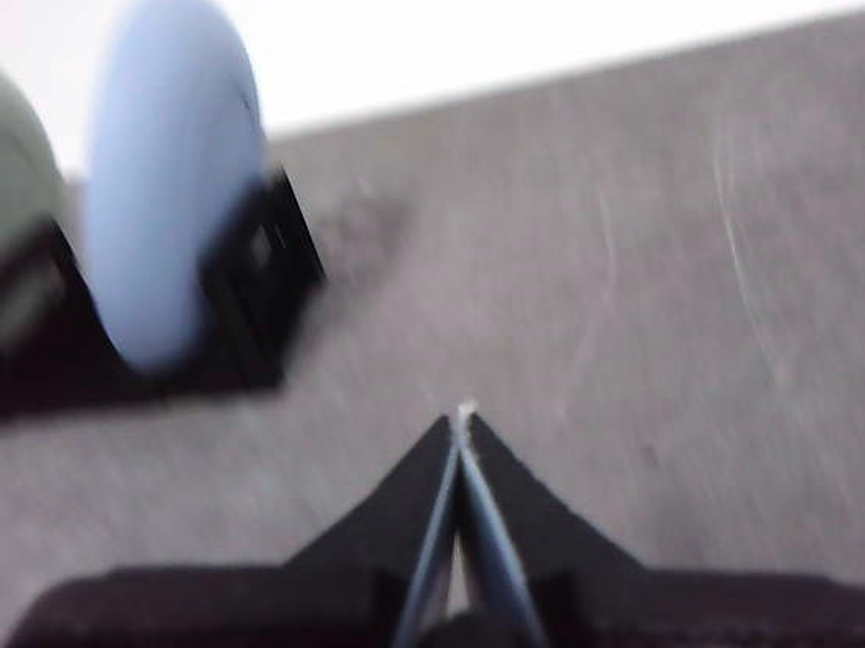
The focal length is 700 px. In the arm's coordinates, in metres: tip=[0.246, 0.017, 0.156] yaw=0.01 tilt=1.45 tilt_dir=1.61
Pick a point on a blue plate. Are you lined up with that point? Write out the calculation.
Blue plate: pixel (169, 175)
Going straight down, the gripper lands: below the image
Error right in the image: about -0.132 m
Error up in the image: about 0.197 m
Image right, in the arm's axes = (cos(yaw), sin(yaw)) = (cos(0.01), sin(0.01)) = (1.000, 0.010)
Image up, in the arm's axes = (-sin(yaw), cos(yaw)) = (-0.010, 1.000)
Move = error right * image right + error up * image up = -0.132 * (1.000, 0.010) + 0.197 * (-0.010, 1.000) = (-0.134, 0.196) m
New position = tip + move = (0.246, 0.017) + (-0.134, 0.196) = (0.112, 0.213) m
Distance to move = sqrt((-0.134)^2 + 0.196^2) = 0.237 m
Lined up (within 0.02 m)? 0.237 >= 0.02, so no
